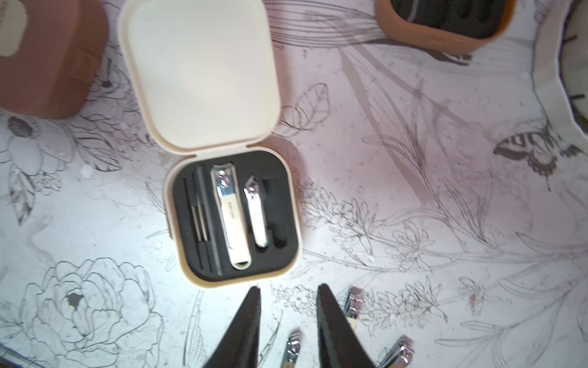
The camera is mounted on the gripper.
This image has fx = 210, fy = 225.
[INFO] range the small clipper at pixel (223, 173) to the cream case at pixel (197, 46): 9.7 centimetres
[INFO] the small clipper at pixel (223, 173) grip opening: 2.0 centimetres
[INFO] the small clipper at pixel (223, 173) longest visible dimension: 8.7 centimetres
